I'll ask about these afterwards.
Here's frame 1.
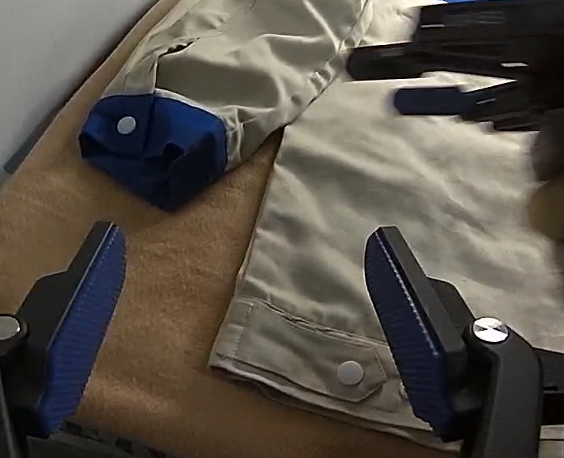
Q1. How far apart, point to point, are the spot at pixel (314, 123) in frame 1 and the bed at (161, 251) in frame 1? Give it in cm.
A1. 16.4 cm

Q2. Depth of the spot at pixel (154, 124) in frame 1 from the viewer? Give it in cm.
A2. 31.5 cm

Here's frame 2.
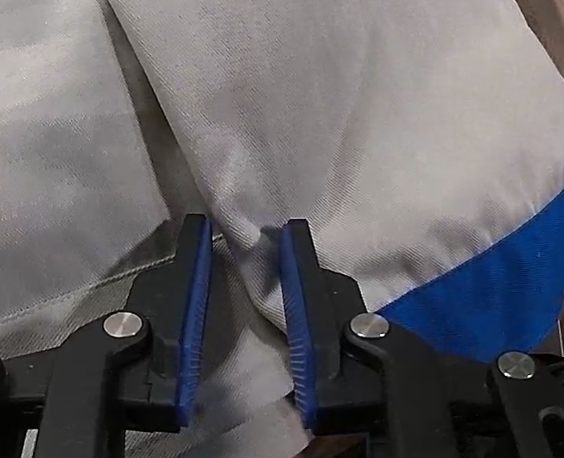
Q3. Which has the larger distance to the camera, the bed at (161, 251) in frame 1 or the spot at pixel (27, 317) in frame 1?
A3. the bed at (161, 251) in frame 1

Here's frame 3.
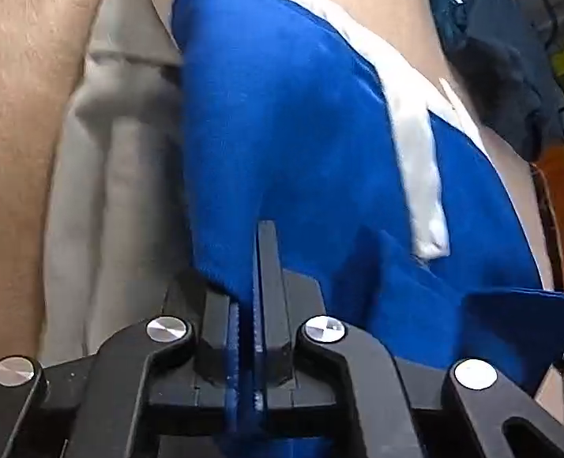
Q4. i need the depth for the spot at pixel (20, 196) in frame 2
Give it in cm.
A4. 10.1 cm

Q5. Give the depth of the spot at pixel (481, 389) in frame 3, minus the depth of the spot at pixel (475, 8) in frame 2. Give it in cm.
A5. -11.4 cm

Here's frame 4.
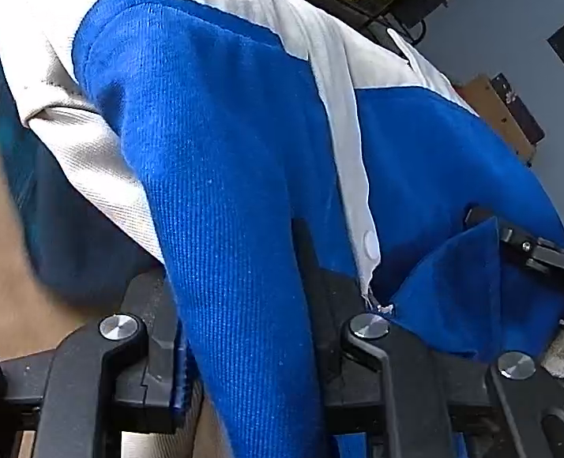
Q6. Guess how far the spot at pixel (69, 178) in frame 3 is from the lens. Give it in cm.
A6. 15.7 cm

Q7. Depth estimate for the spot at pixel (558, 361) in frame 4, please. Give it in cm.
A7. 32.3 cm

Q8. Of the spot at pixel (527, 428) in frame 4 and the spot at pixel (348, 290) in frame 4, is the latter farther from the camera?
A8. yes

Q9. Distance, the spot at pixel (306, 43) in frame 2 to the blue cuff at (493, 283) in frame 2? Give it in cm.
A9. 11.3 cm

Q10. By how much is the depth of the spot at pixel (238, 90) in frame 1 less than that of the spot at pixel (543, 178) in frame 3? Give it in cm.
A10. 145.3 cm

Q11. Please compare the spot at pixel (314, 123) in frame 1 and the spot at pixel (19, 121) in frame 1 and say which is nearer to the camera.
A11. the spot at pixel (19, 121) in frame 1

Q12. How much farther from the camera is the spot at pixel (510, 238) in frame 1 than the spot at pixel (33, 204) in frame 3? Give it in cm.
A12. 18.6 cm

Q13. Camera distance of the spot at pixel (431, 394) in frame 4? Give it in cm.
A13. 7.1 cm

